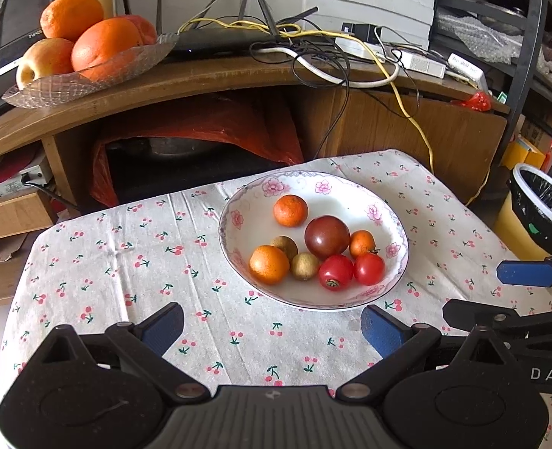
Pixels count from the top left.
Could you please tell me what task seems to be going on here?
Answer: Probably picking tomatoes from a bowl
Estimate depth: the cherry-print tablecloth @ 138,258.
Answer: The cherry-print tablecloth @ 138,258 sits about 253mm away.
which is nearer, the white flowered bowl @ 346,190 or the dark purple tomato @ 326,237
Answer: The dark purple tomato, it seems.
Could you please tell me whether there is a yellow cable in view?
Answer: Yes, there is
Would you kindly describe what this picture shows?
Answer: A black gripper with blue pads reaches toward a floral bowl of assorted tomatoes on a patterned tablecloth, with a wooden desk, cables and a bowl of fruit behind it.
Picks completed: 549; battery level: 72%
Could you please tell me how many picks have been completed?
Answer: 549 picks
